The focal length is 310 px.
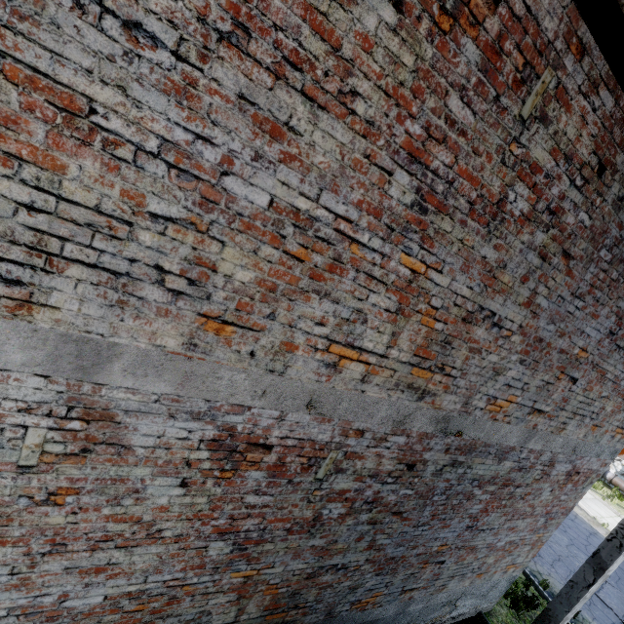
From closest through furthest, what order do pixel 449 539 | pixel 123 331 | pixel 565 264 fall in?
pixel 123 331
pixel 565 264
pixel 449 539

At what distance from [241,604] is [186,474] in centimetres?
215

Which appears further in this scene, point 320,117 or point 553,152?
point 553,152

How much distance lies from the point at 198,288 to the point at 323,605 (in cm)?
465

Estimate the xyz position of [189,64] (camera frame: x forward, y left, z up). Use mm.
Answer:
(1504, 590, 1191)

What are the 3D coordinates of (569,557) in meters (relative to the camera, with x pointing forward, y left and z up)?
(10.47, -8.65, -8.23)

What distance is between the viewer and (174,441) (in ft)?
7.50

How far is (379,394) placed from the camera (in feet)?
9.56

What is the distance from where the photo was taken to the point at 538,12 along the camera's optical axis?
2045 millimetres

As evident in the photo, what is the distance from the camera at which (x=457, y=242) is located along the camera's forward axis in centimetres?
255

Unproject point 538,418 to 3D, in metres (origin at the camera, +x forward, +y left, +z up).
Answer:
(4.30, -3.12, -1.47)

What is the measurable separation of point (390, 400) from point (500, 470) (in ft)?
9.34

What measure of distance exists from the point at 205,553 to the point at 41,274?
276 cm

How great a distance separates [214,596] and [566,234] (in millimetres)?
5022

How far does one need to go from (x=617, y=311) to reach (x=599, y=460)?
12.3 ft

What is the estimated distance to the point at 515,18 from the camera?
78.9 inches

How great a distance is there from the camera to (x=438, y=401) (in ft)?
10.8

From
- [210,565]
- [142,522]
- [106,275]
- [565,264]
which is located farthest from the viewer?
[565,264]

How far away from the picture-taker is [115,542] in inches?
96.4

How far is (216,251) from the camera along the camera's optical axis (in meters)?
1.88

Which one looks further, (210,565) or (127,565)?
(210,565)

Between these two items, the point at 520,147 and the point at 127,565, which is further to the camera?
the point at 127,565

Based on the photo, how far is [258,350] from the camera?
226cm
